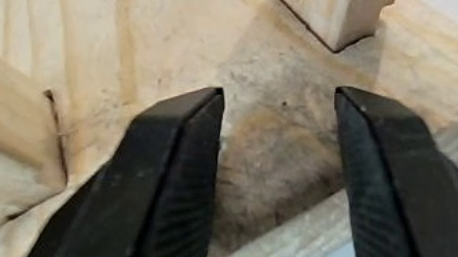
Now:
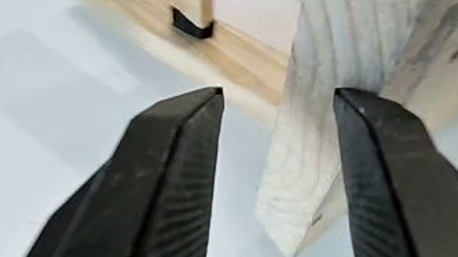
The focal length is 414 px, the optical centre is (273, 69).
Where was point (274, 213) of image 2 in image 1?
hidden
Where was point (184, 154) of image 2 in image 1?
on the gripper
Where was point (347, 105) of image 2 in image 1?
on the gripper
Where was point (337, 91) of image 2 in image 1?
on the gripper
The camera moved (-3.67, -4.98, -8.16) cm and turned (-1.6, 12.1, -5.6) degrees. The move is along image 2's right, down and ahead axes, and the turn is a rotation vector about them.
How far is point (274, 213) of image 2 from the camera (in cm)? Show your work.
Match in image 1: hidden, so can't triangulate
Estimated depth ≈ 16.7 cm
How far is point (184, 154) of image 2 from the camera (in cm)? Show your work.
Match in image 1: it moves with the camera, so can't triangulate
Estimated depth ≈ 7.0 cm
